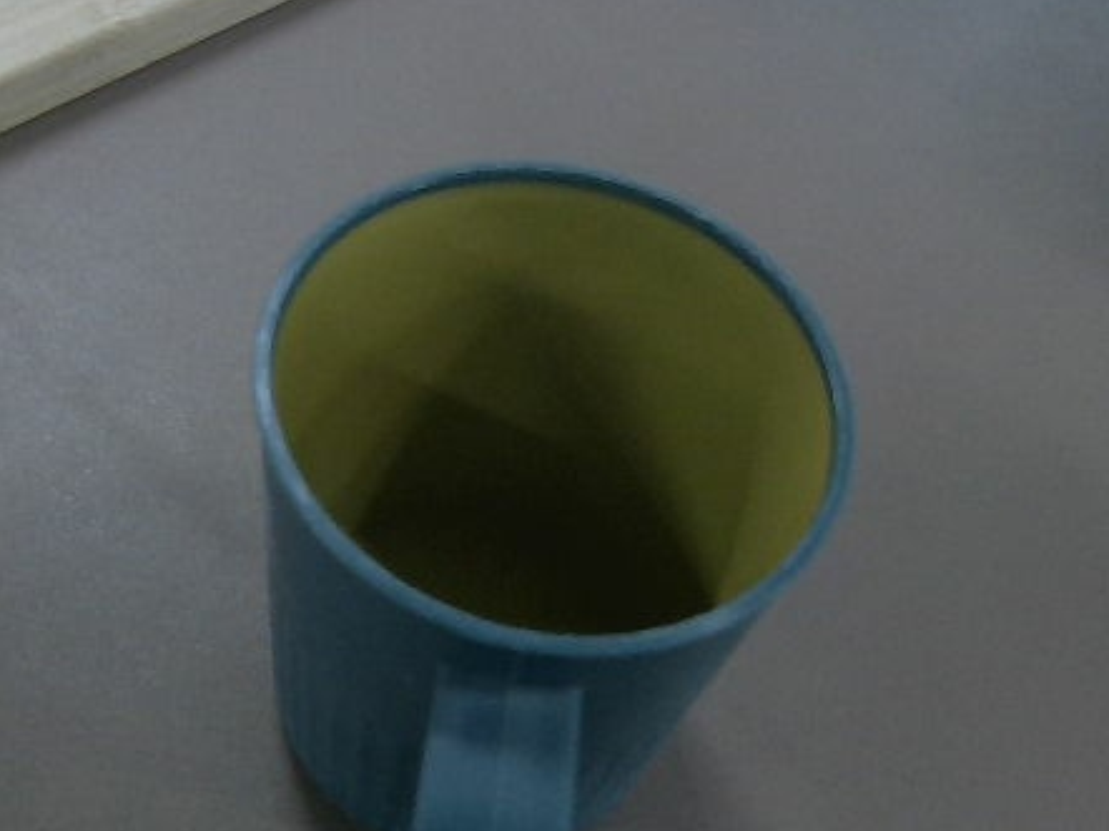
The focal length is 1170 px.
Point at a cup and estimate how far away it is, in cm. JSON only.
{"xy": [555, 407], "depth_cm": 21.7}
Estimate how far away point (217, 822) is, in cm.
21.0
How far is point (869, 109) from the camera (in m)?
0.361
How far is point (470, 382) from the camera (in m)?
0.214
